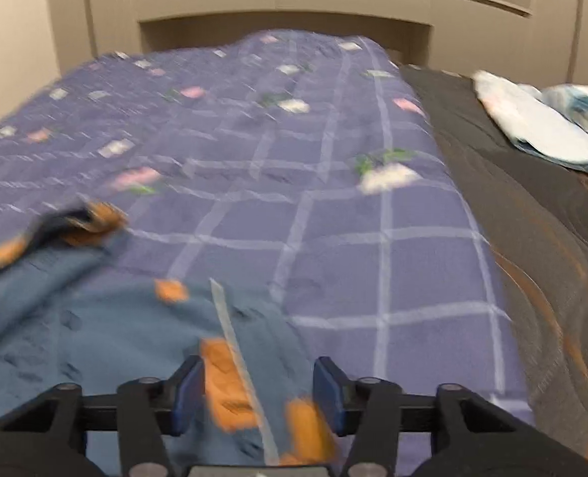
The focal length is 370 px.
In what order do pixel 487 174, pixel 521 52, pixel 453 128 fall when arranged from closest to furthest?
pixel 487 174 < pixel 453 128 < pixel 521 52

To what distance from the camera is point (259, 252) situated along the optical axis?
25.8cm

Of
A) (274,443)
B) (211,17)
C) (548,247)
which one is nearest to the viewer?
(274,443)

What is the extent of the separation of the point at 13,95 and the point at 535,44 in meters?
2.465

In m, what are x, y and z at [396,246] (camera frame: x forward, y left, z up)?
(0.245, -0.069, -0.004)

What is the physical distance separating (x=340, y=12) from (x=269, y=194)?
4.740 ft

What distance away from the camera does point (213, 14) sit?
5.120 feet

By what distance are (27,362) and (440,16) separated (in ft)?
5.734

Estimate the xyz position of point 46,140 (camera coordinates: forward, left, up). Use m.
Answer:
(0.494, 0.395, 0.171)

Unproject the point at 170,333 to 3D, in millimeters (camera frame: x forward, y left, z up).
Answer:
(196, 69, -53)

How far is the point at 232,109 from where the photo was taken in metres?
0.498

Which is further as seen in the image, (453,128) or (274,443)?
(453,128)

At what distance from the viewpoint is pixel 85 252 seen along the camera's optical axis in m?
0.232

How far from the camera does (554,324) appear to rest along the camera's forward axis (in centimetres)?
25.8

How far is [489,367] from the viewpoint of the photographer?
17.1 centimetres

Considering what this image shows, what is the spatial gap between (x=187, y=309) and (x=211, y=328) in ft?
0.068

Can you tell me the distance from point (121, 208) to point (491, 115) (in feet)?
2.424

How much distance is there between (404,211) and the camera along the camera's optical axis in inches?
10.72

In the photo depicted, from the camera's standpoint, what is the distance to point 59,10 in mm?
1407

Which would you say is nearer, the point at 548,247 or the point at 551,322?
the point at 551,322

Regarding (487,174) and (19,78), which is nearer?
(487,174)

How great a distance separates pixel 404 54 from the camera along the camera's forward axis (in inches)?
62.70

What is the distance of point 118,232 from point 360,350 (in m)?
0.191
